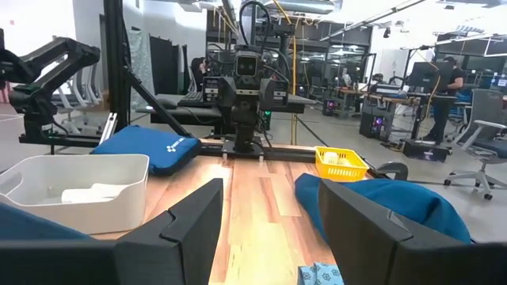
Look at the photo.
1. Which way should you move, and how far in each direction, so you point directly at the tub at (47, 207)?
28.0 cm to the left, 14.3 cm down
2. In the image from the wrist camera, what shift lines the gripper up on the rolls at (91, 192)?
27.7 cm to the left, 17.0 cm down
